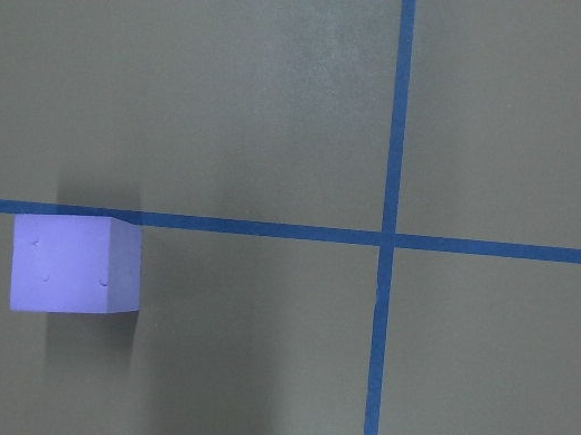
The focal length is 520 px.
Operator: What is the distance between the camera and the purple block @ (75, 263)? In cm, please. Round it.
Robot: Approx. 32 centimetres.
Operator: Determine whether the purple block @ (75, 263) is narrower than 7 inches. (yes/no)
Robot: Yes.
